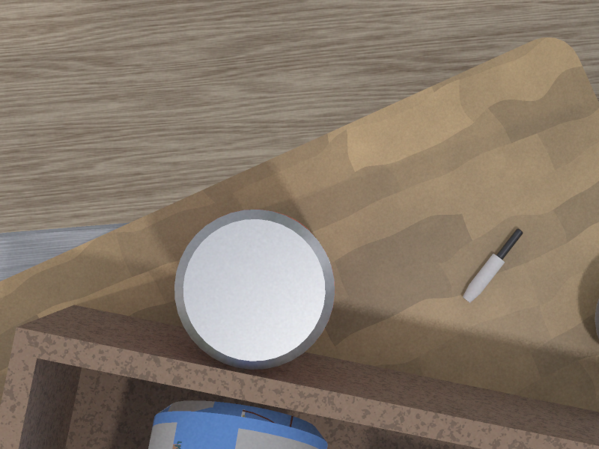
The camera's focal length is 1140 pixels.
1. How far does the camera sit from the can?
~46.6 cm
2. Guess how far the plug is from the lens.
~58.0 cm
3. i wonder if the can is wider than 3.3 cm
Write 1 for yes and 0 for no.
1
